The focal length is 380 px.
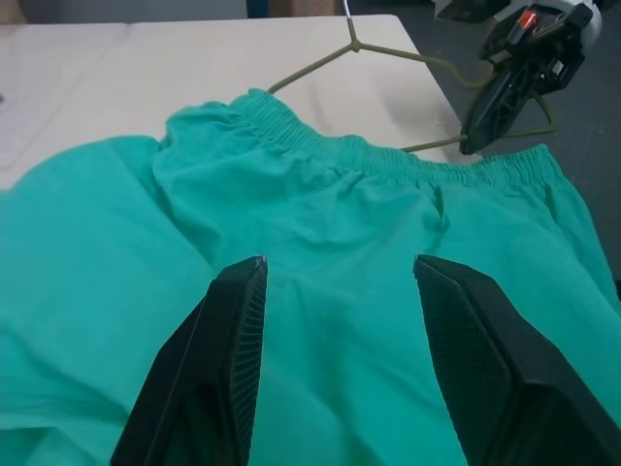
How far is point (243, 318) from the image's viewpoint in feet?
0.23

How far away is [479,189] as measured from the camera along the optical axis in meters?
0.23

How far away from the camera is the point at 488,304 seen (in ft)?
0.24

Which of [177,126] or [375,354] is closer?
[375,354]

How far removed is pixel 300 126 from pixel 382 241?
0.12m

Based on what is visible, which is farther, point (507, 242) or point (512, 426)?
point (507, 242)

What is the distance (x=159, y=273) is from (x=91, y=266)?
30 millimetres

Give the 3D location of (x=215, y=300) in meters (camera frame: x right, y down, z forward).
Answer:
(-0.019, 0.013, 0.075)

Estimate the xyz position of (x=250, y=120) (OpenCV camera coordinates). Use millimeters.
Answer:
(-42, -80, 268)

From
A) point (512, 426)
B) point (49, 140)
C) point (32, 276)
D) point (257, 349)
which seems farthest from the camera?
point (49, 140)

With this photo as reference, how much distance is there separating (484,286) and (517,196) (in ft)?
0.61

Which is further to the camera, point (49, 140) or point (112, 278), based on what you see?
point (49, 140)

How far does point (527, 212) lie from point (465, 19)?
0.15 m

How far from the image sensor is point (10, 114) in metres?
0.34

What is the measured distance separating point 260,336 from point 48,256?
13.3 cm

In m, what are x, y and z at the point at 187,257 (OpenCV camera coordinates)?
(-0.058, 0.011, 0.180)

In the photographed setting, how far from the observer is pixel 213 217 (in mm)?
212

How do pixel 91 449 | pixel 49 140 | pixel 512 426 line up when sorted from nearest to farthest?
pixel 512 426
pixel 91 449
pixel 49 140

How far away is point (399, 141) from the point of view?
12.19 inches

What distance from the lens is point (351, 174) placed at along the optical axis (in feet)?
0.79

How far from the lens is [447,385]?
0.08 metres

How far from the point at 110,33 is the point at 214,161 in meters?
0.41

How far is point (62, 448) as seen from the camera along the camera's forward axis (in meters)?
0.13
